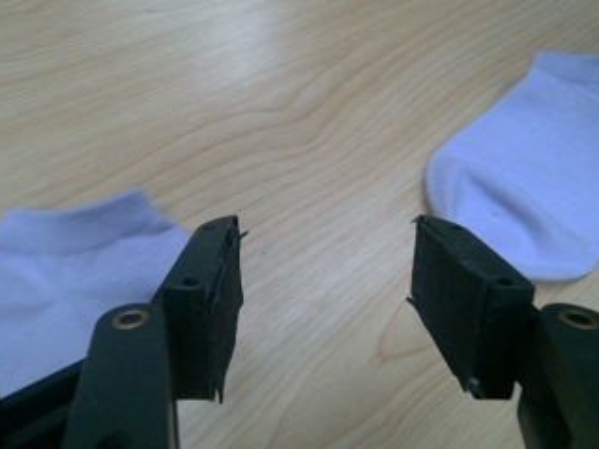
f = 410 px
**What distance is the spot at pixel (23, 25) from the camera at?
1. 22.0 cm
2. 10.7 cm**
1

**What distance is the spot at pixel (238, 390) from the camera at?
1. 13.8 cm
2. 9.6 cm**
1

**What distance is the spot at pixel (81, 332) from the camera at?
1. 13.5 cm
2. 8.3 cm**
1

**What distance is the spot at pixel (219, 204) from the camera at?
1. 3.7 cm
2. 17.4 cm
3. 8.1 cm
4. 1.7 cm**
2

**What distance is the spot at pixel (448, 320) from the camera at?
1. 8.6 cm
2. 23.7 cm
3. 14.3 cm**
1

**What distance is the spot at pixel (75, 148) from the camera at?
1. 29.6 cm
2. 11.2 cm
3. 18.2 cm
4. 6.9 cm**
3

